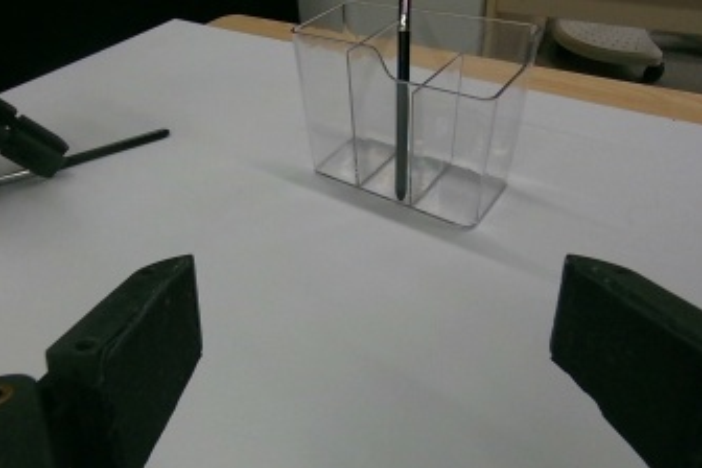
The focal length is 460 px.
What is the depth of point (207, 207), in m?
0.32
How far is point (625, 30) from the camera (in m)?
1.61
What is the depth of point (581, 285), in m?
0.09
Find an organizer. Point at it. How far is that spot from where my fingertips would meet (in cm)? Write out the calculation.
Where the fingertips would meet: pixel (371, 285), depth ≈ 11.2 cm
Organizer: pixel (473, 53), depth ≈ 26.1 cm
Ahead = object depth - fingertip depth = 26.1 - 11.2 = 14.9 cm
Right of the fingertips ≈ 7.1 cm
Down from the fingertips ≈ -12.3 cm
Total distance = sqrt(ahead^2 + right^2 + down^2) = sqrt(14.9^2 + 7.1^2 + (-12.3)^2) = 20.6 cm
